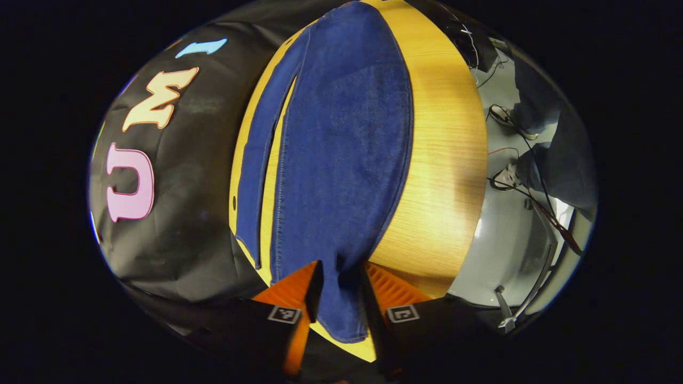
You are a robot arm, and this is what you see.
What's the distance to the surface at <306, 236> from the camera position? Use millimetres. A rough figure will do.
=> Approx. 184 millimeters
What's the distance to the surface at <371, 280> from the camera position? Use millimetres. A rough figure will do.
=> Approx. 99 millimeters
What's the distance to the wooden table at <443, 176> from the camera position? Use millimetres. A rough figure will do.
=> Approx. 90 millimeters
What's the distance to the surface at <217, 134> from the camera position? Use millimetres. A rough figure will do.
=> Approx. 499 millimeters
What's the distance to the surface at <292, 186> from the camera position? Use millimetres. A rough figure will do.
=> Approx. 208 millimeters
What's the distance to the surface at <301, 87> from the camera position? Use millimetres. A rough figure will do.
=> Approx. 209 millimeters
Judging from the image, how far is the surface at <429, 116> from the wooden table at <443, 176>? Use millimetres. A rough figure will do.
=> Approx. 48 millimeters
